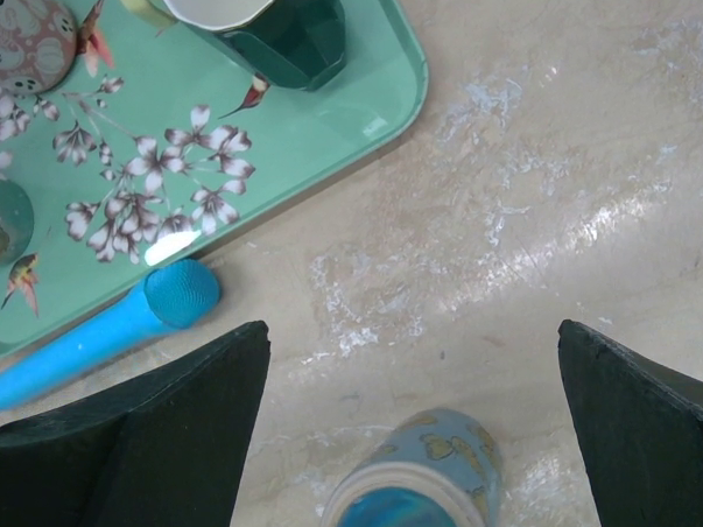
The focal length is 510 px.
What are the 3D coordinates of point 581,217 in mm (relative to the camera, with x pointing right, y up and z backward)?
(150, 30, -316)

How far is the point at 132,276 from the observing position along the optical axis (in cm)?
42.7

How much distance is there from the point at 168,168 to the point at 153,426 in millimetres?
364

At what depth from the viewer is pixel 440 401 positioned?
0.34 meters

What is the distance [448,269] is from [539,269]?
2.40 inches

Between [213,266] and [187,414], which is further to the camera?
[213,266]

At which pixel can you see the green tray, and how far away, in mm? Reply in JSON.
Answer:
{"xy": [354, 113], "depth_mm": 370}

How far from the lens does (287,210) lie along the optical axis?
15.28 inches

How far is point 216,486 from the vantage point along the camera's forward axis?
114mm

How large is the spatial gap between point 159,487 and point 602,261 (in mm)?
296

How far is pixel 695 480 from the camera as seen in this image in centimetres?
7.0

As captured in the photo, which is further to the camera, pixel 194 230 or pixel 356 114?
pixel 194 230

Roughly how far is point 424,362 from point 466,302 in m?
0.05

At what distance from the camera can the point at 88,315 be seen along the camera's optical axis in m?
0.44

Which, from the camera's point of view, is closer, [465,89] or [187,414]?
[187,414]

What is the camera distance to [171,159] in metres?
0.42

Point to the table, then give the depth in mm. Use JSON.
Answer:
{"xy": [669, 160], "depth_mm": 299}

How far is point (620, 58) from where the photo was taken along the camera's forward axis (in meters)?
0.31

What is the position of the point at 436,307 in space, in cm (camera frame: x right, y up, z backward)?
(5.9, -3.0, -34.5)
